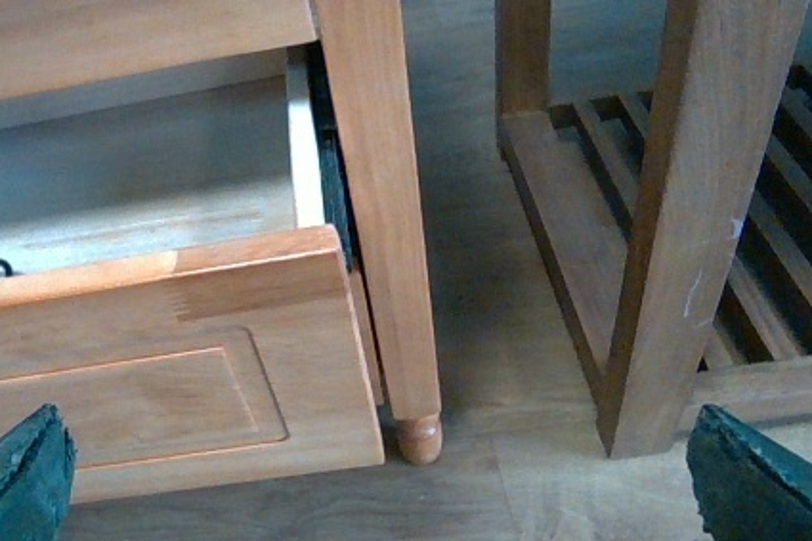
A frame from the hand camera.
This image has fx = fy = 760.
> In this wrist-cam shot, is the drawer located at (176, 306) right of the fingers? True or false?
false
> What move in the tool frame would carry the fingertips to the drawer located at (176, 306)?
left: 52 mm; down: 81 mm; forward: 147 mm
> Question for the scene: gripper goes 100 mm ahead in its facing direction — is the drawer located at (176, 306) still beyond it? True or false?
true
